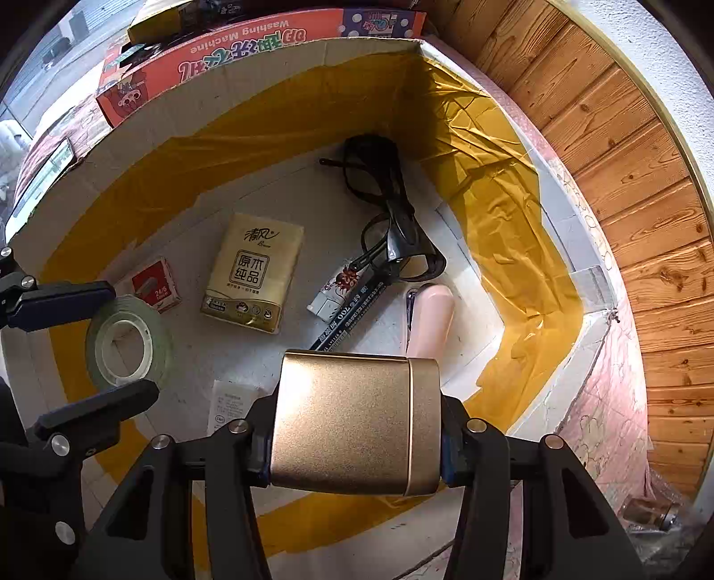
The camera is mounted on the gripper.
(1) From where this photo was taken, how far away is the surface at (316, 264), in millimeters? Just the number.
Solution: 200
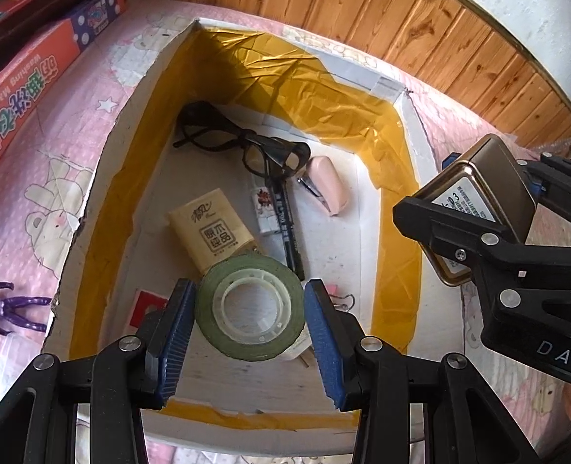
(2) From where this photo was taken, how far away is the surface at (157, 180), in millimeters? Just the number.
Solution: 261
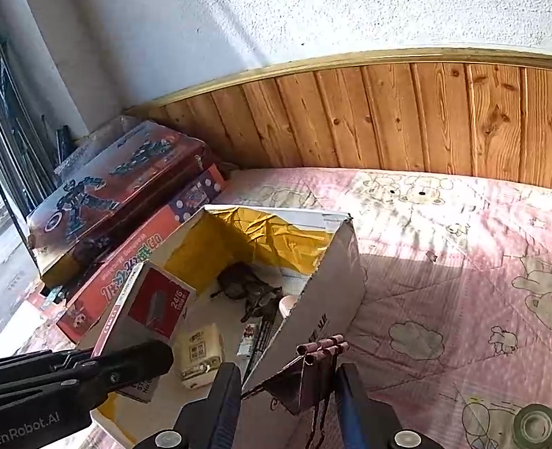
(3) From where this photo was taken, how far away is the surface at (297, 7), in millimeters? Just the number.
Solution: 551
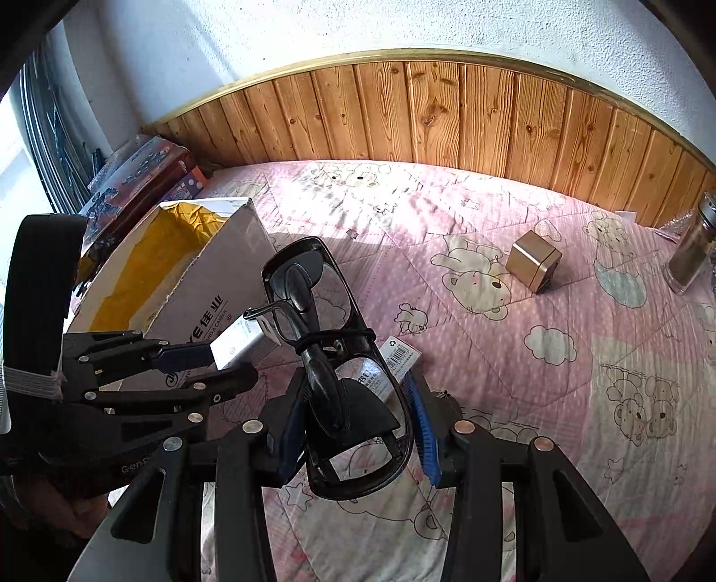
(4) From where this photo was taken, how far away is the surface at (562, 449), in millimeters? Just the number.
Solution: 177
